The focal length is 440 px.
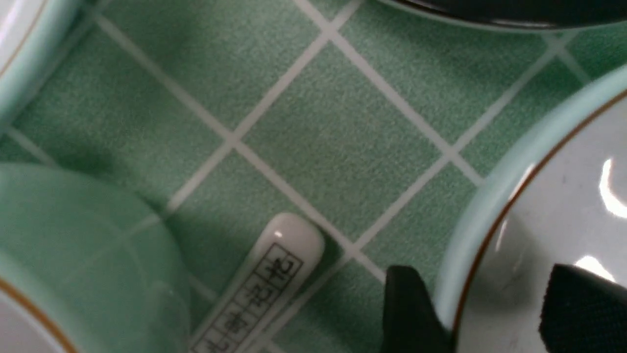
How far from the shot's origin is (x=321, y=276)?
0.431 feet

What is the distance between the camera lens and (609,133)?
0.387 ft

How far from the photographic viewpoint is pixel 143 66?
11.7 centimetres

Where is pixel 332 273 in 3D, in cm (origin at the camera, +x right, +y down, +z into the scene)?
(0.3, 2.6, 13.1)

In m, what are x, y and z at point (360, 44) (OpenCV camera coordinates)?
(0.010, -0.037, 0.118)

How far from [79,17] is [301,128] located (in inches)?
2.49

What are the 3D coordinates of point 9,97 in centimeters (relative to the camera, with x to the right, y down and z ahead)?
(-7.2, -2.0, 10.3)

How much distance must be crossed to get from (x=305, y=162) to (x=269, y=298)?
39 millimetres

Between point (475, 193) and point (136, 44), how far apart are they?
10.1 cm

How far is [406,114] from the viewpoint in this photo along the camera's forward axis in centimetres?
12.2

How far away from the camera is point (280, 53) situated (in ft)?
0.39

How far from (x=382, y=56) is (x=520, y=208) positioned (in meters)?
0.06

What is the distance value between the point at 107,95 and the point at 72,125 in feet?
0.04

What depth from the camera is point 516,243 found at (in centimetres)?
12.5

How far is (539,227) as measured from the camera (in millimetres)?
124

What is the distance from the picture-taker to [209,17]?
115 mm

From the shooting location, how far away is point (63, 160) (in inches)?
4.80

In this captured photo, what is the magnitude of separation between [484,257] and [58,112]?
12.3 cm
